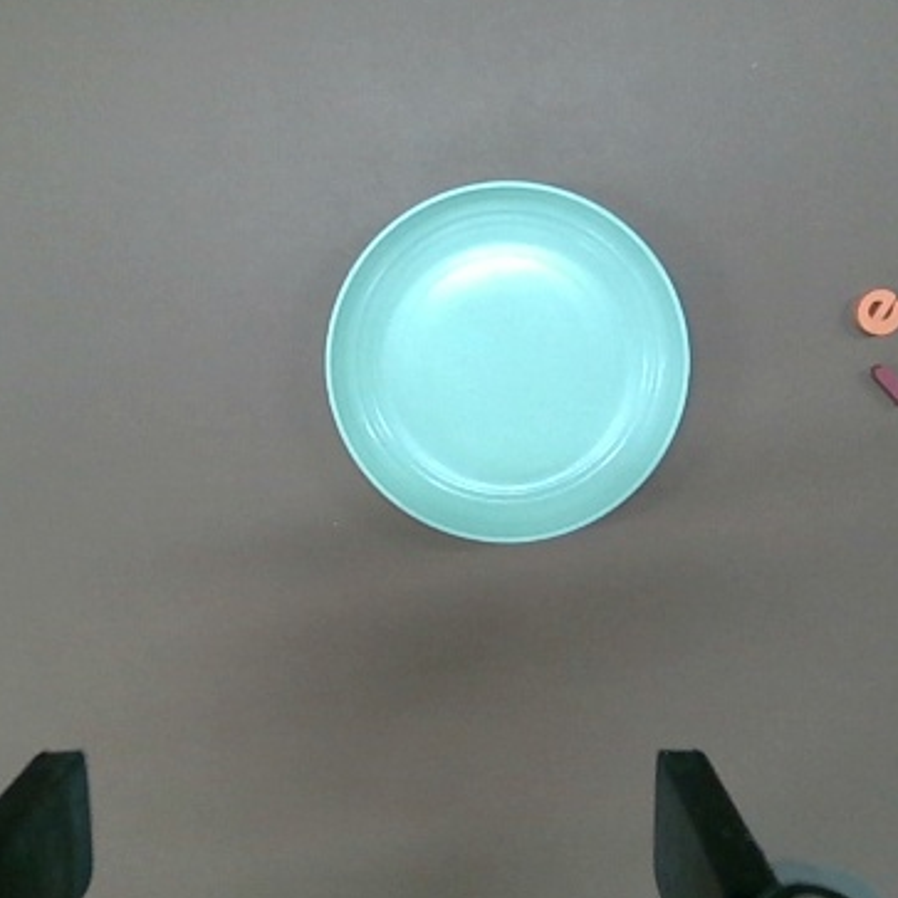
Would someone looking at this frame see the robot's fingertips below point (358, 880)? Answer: No.
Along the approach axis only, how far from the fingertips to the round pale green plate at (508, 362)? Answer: 15.0 in ahead.
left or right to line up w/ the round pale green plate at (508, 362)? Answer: Right, that's it.
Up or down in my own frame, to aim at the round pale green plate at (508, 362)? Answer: Up, in its own frame.
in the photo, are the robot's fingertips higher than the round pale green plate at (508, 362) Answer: No.
